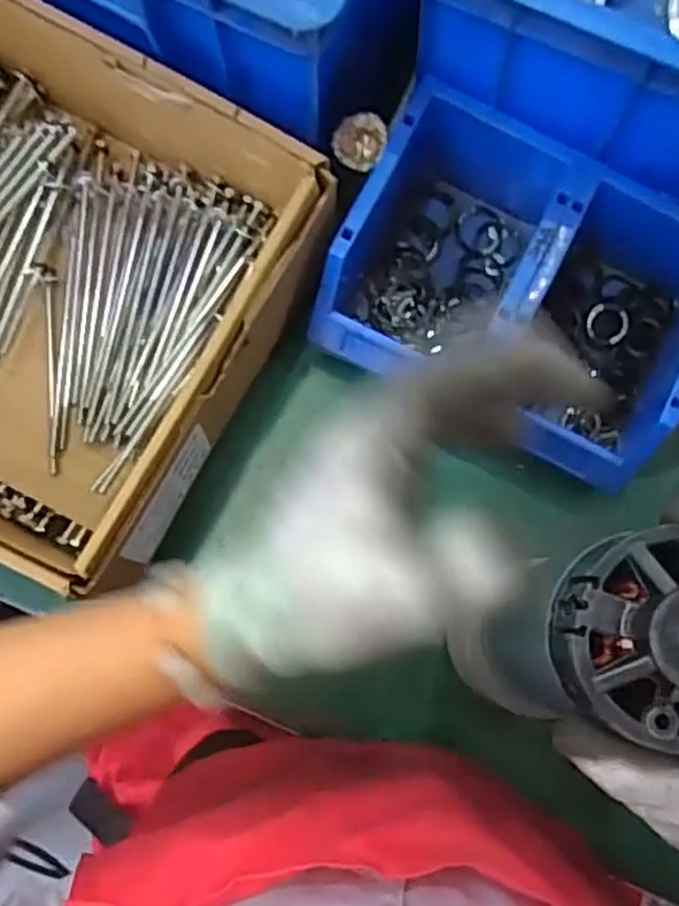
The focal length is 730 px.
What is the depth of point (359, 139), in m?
0.414
